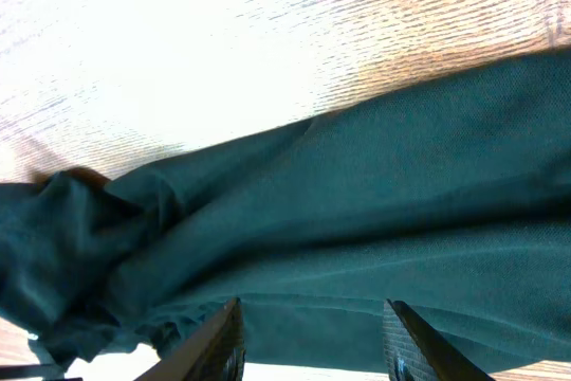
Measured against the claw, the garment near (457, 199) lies right.
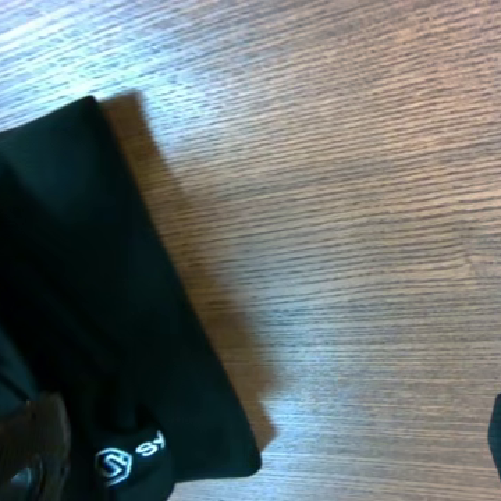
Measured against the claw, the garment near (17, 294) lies left.
